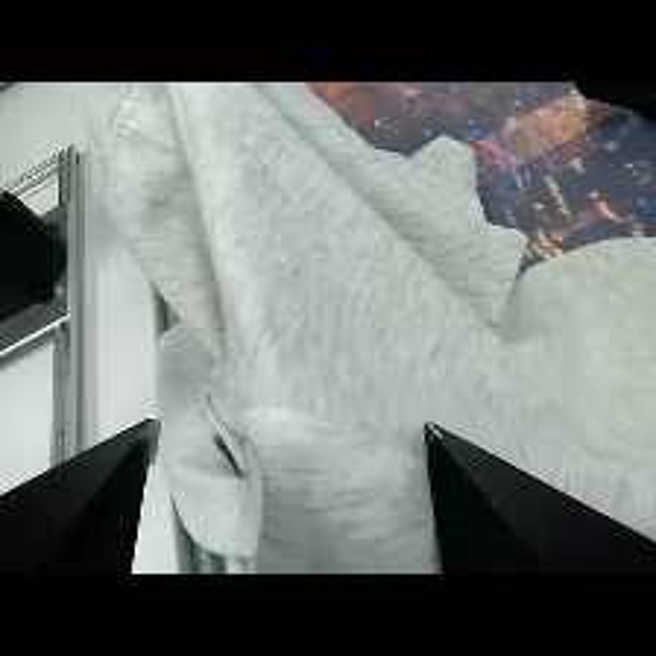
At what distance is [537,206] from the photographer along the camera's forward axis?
0.460m

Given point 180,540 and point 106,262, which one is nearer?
point 180,540

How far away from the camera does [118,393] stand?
22.87 inches

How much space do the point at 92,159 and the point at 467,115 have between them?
484 mm

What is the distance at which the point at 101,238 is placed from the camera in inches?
28.62

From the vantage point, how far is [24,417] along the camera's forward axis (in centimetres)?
62.2

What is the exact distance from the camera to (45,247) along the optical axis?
67.8 cm

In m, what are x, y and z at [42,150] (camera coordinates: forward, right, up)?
(0.913, -0.329, 0.290)

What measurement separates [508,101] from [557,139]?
6.6 centimetres

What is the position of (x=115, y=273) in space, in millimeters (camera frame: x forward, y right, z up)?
(678, -171, 91)

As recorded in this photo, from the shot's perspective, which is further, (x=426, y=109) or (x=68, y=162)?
(x=68, y=162)

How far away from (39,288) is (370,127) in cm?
35.9

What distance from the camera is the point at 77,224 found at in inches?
29.41

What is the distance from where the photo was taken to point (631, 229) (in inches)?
16.45

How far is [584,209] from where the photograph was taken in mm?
441

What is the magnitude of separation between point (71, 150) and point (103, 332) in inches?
12.82

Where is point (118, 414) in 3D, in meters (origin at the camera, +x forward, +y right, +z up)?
(0.567, -0.140, -0.043)

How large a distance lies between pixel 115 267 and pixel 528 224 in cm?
40.8

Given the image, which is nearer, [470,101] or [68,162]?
[470,101]

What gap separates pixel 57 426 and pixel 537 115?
18.27 inches

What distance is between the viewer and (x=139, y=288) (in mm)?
646
